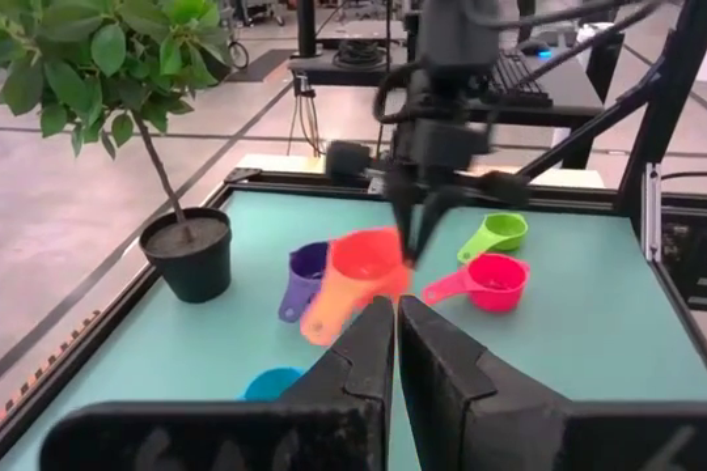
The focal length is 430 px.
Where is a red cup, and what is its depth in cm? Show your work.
Pixel: (492, 276)
Edge pixels: (473, 303), (479, 255)
Apparent size = √((479 - 473)² + (303 - 255)²) = 48 px
Real size ≈ 6.8 cm
Distance from the camera = focal length · real size / apparent size = 430 · 6.8 / 48 = 60.9 cm
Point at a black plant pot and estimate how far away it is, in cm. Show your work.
Pixel: (197, 270)
Edge pixels: (145, 255), (229, 255)
Apparent size = 229 - 145 = 84 px
Real size ≈ 10.4 cm
Distance from the camera = focal length · real size / apparent size = 430 · 10.4 / 84 = 53.2 cm
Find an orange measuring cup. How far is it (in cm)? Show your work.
Pixel: (368, 274)
Edge pixels: (308, 307), (400, 246)
Apparent size = √((400 - 308)² + (307 - 246)²) = 110 px
Real size ≈ 10.6 cm
Distance from the camera = focal length · real size / apparent size = 430 · 10.6 / 110 = 41.4 cm
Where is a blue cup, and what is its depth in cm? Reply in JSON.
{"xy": [269, 385], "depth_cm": 44.9}
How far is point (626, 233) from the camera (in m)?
0.68
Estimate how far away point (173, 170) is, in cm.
291.6
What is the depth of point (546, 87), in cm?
109.3
